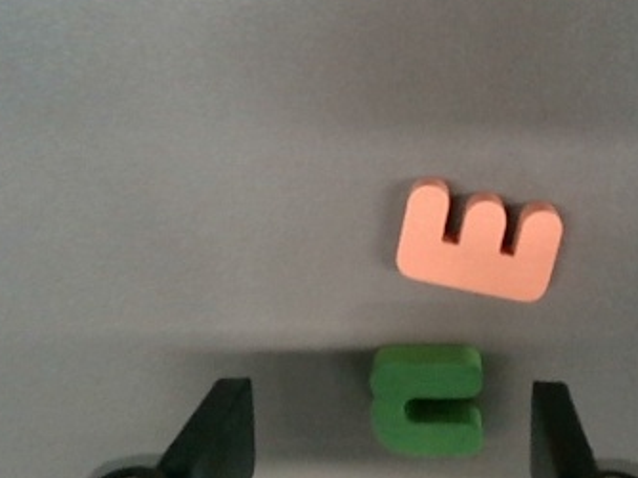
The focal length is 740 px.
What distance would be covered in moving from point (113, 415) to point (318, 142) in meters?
0.08

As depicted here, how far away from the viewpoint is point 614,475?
0.11m

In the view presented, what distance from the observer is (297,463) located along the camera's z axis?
182mm

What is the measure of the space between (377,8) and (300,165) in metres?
0.04

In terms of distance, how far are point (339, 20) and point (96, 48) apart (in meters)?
0.05

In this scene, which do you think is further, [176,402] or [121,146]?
[176,402]

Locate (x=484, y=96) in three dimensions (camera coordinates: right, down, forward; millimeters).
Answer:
(33, -29, 144)

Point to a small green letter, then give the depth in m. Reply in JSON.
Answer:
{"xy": [430, 400], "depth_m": 0.170}

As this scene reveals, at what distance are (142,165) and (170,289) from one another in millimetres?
28

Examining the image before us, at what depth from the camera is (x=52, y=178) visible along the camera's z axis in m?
0.16

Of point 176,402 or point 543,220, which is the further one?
point 176,402

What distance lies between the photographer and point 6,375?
0.599ft

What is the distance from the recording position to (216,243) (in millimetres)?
164

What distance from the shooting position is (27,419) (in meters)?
0.19

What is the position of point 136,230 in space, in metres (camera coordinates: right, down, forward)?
(-0.038, -0.002, 0.165)

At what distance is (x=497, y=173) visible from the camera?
15.0 centimetres

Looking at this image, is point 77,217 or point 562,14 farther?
point 77,217

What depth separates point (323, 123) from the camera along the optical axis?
15.1 cm
